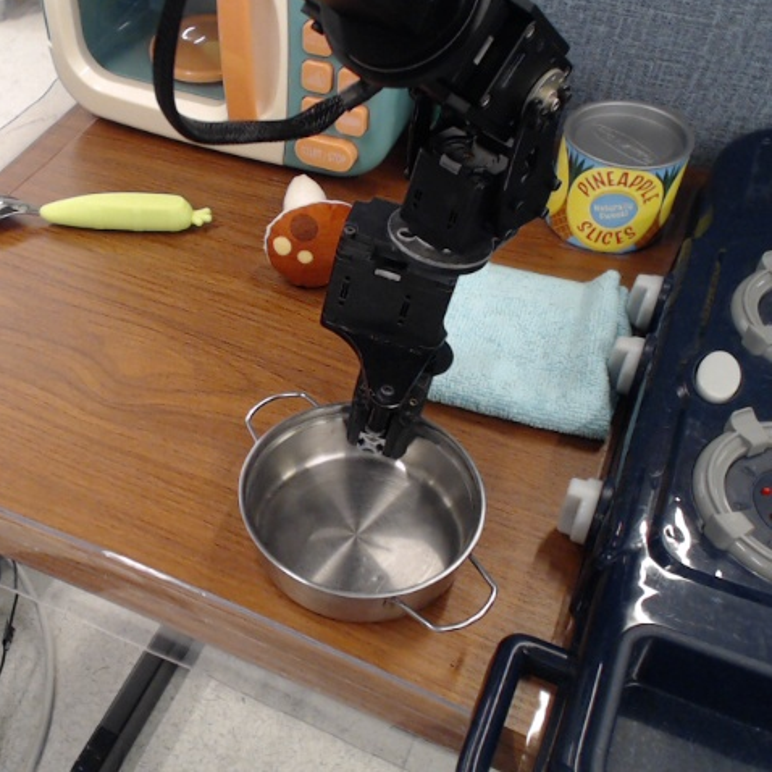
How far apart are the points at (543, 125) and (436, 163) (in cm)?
3.9
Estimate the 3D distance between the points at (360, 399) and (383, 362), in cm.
3.0
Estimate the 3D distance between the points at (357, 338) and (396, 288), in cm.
2.7
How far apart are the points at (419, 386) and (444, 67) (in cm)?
16.4
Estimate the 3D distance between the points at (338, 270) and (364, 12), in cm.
15.4
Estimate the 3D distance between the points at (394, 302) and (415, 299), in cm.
0.8
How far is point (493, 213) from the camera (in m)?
0.349
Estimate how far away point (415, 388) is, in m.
0.391
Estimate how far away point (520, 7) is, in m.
0.278
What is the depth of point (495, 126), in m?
0.305
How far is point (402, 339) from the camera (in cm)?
38.5
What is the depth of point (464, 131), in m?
0.355
